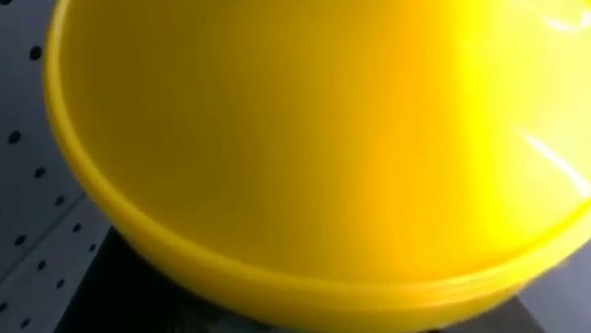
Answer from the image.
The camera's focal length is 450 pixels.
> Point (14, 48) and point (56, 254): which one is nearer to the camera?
The closer one is point (14, 48).
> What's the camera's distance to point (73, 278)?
About 24.9 cm.
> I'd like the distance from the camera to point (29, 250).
Depth: 21.6 cm.
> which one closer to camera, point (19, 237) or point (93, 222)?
Point (19, 237), I think.
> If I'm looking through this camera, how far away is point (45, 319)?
Estimated at 24.1 cm.
